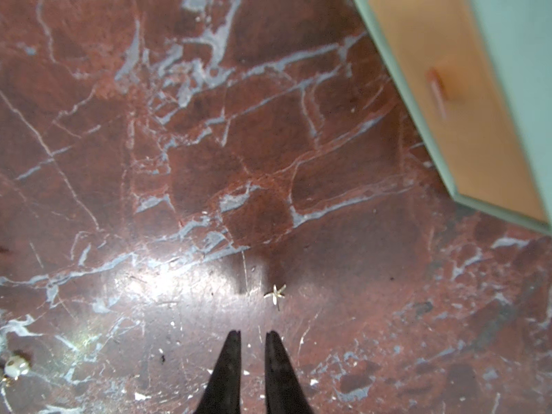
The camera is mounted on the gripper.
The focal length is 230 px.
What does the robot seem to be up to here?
It seems to be getting ready to pick up the tiny star-shaped piece from the marbled surface.
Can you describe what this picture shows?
A dark two-pronged gripper points at a tiny star-shaped metallic piece on a shiny reddish-brown marbled surface, with part of a mint-green box with a tan interior at the upper right and a small shiny object at the lower left.
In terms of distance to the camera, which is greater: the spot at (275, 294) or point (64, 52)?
spot at (275, 294)
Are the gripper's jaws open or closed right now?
The gripper is slightly open, with a narrow gap between its two tips.
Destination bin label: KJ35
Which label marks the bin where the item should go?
The item should go to the bin labelled KJ35.
